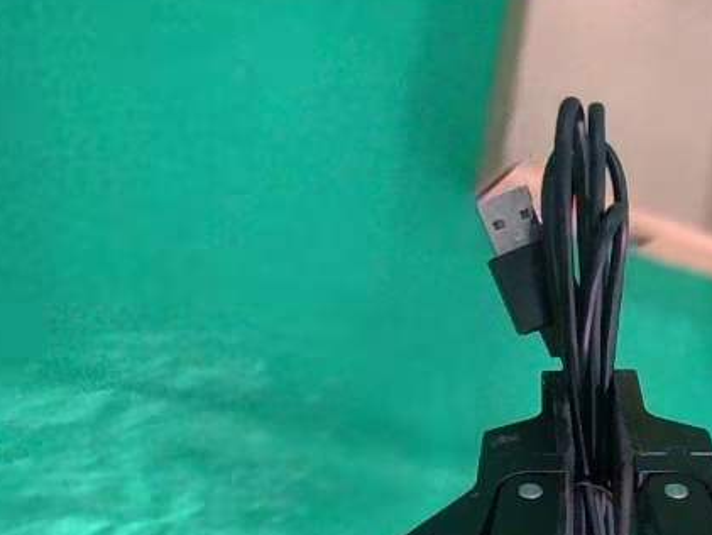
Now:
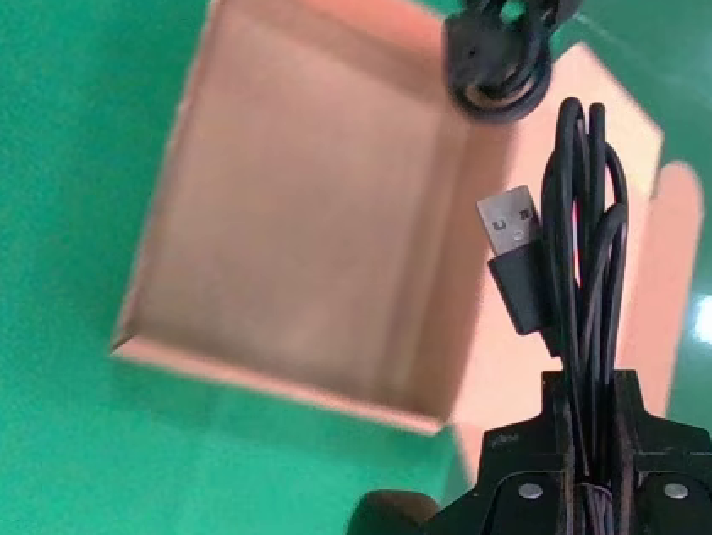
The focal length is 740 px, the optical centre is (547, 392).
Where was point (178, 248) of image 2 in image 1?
[520, 93]
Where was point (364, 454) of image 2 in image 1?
[696, 309]
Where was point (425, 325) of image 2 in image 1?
out of view
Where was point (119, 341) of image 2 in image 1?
[479, 185]
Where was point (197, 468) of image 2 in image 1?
hidden
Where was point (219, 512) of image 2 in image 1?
hidden
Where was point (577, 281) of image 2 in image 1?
moved
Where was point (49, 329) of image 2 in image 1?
[418, 175]
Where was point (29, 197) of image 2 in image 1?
[393, 45]
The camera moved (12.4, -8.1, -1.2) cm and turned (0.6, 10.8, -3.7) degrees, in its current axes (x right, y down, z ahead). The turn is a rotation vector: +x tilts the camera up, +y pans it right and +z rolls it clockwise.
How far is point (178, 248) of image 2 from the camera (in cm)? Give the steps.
In image 1: (520, 93)
Lens distortion: small
Without the rotation = (520, 93) rotated by (-0.6, -10.8, 3.7) degrees = (398, 90)
Disparity in x = 398 - 178 = 220 px
Pixels from centre = 398 - 547 = -149 px
Depth = (focal length · move right - pixels from centre · move ahead) / disparity = (740 · 12.4 - (-149) · (-1.2)) / 220 = (9176 - 178.8) / 220 = 8997.2 / 220 = 40.9 cm
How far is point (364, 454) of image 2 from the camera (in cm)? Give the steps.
In image 1: (696, 309)
Lens distortion: small
Without the rotation = (696, 309) rotated by (-0.6, -10.8, 3.7) degrees = (559, 324)
Disparity in x = 559 - 364 = 195 px
Pixels from centre = 559 - 547 = 12 px
Depth = (focal length · move right - pixels from centre · move ahead) / disparity = (740 · 12.4 - 12 · (-1.2)) / 195 = (9176 - (-14.4)) / 195 = 9190.4 / 195 = 47.1 cm
